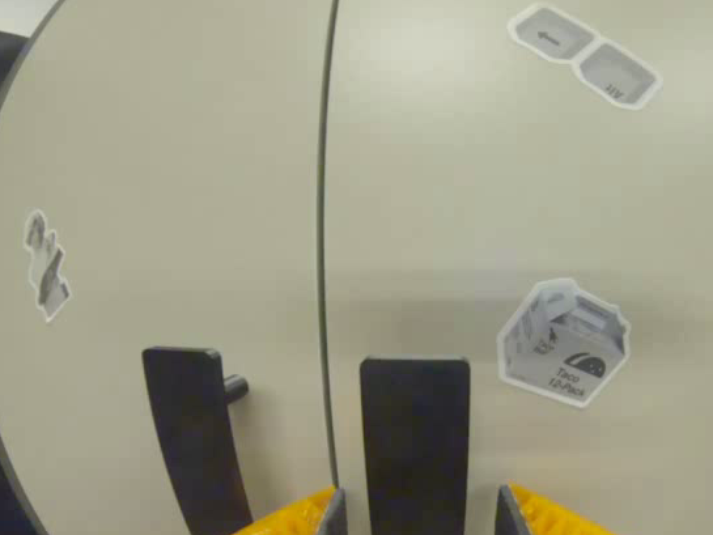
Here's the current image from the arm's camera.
- Quick one: depth of point 353,103?
- 15.0 centimetres
- distance camera point 111,483
- 16.8 centimetres
- Give the depth of point 329,183 relative to the camera.
- 15.0 centimetres
- Please tell me the depth of point 643,158 as seen from the camera.
- 12.5 centimetres
- how far point 334,485 from point 353,103
- 16.8 centimetres
- Taking depth into account, what's the distance between point 317,368 and point 696,140?
- 18.2 centimetres
- distance from camera to point 317,368?
- 14.8 centimetres
- Estimate how far from the lens point 696,140 is.
- 12.0 centimetres
